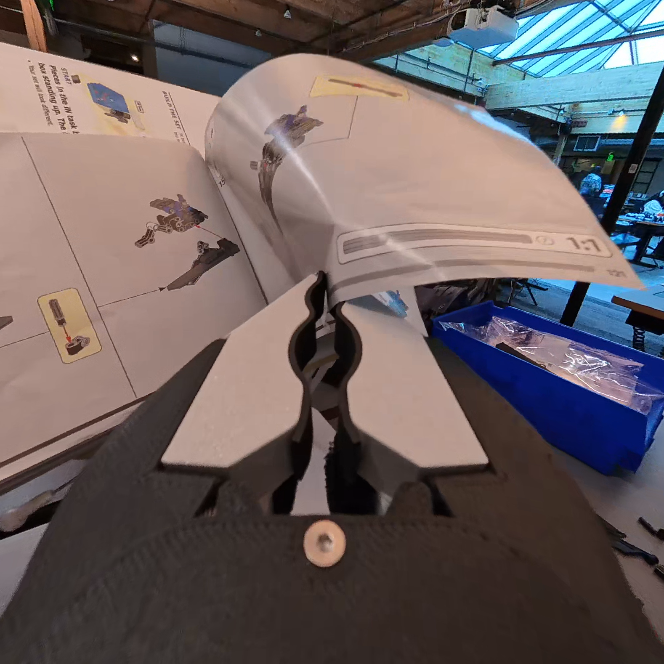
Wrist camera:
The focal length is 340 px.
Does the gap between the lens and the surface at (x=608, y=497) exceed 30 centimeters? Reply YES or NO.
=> YES
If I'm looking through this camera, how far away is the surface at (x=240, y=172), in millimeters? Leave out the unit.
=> 181
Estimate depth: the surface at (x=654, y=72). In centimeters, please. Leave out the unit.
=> 456.2
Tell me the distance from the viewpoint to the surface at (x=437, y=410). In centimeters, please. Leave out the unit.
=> 7.6
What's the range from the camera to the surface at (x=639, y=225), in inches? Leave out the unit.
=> 186.3
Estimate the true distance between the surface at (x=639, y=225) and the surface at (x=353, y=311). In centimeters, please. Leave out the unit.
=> 650.9
